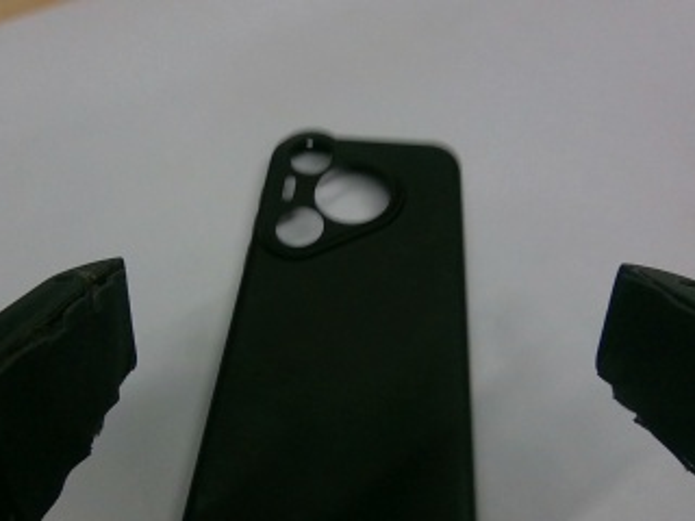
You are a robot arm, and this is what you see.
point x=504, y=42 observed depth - 10 in
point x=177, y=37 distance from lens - 10 in
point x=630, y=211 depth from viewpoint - 8 in
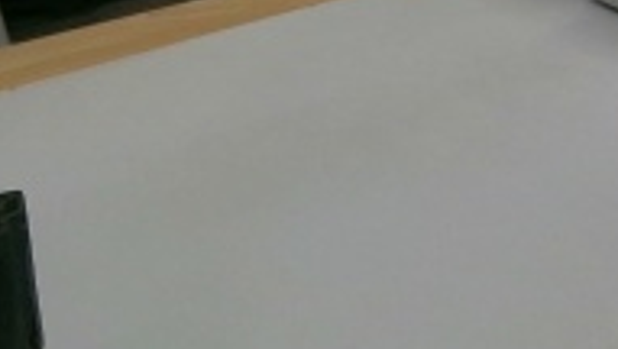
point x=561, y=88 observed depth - 15 in
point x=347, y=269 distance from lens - 11 in
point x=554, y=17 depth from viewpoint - 18 in
